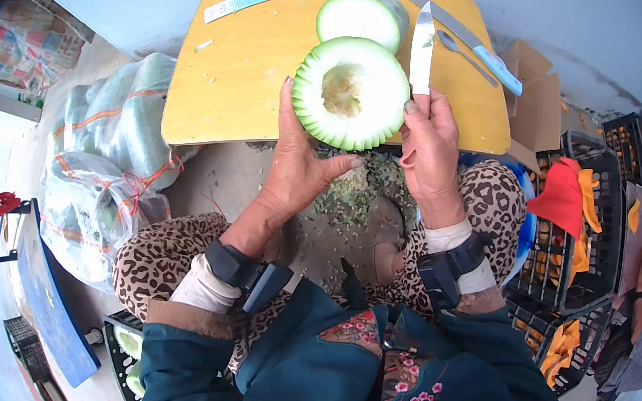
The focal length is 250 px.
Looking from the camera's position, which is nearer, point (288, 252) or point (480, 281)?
point (480, 281)

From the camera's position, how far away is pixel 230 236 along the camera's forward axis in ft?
0.822

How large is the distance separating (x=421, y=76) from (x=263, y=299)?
305 millimetres

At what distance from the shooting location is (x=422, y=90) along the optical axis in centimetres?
24.4

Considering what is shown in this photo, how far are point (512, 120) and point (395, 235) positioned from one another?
1.527 feet

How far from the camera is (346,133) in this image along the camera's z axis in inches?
10.11

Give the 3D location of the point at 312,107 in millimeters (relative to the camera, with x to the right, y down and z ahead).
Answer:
(-10, -95, 247)

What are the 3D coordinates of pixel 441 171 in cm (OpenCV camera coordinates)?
(11.7, -3.0, 22.7)

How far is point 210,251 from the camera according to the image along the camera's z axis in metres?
0.247

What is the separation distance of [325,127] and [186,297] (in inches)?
8.94

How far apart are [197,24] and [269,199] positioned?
411mm

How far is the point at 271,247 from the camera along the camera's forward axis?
1.782 feet

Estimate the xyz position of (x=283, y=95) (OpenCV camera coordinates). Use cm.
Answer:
(-4.0, -11.3, 25.4)

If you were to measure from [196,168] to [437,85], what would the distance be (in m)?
0.636

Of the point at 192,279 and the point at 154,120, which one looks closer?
the point at 192,279

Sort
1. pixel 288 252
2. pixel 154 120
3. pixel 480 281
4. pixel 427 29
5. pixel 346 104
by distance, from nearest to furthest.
pixel 427 29 < pixel 480 281 < pixel 346 104 < pixel 154 120 < pixel 288 252

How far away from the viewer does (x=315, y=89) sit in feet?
0.787

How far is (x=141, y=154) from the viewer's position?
451 millimetres

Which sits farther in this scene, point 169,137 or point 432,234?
point 169,137

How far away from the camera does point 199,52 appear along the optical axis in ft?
1.187

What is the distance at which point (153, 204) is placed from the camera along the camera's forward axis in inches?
22.10

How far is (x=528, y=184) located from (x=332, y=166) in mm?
575

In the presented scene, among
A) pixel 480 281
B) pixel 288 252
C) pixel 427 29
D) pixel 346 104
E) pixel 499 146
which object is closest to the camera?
pixel 427 29
